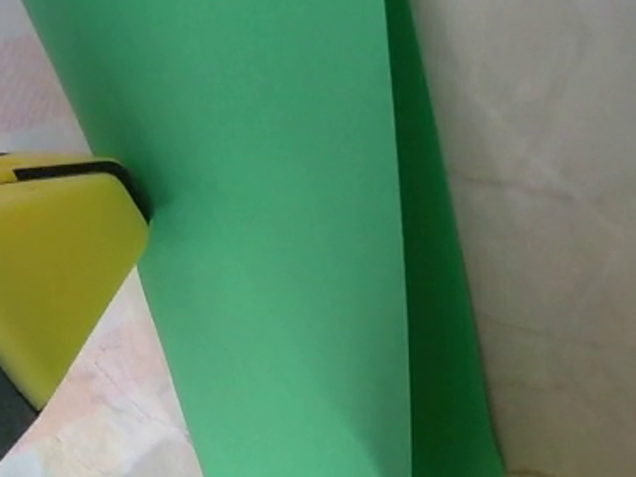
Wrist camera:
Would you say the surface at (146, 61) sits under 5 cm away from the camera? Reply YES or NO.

NO

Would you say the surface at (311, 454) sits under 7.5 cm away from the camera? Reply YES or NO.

NO

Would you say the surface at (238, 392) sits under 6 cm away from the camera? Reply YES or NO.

NO

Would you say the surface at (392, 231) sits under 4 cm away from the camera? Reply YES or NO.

NO

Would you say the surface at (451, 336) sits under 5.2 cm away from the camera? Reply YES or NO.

NO

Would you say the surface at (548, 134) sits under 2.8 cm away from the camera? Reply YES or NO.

NO

